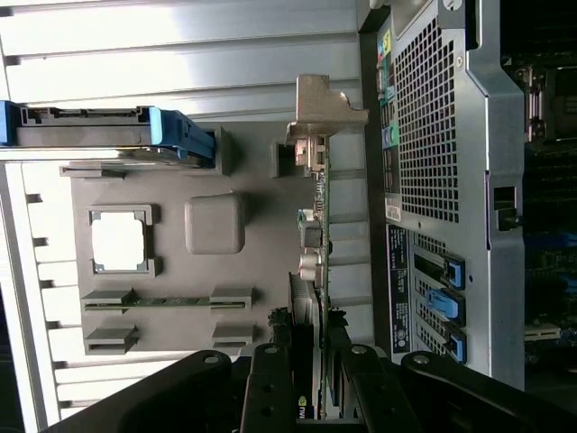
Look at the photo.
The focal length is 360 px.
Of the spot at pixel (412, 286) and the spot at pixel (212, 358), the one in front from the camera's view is the spot at pixel (212, 358).
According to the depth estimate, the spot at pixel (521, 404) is 80 millimetres from the camera.
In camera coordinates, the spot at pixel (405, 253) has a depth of 313 millimetres.
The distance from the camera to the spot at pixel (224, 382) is 98 millimetres.
